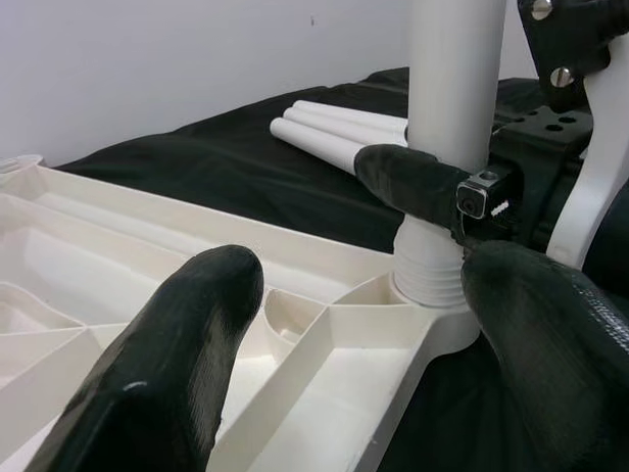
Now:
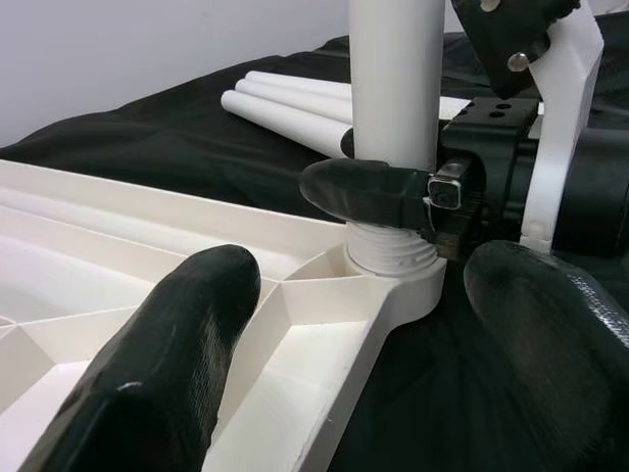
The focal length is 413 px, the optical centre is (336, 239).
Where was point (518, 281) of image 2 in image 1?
on the gripper
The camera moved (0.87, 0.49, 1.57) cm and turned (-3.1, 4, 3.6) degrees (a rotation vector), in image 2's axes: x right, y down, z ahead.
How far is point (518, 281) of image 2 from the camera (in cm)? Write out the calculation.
Match in image 1: it moves with the camera, so can't triangulate
Depth ≈ 7.7 cm
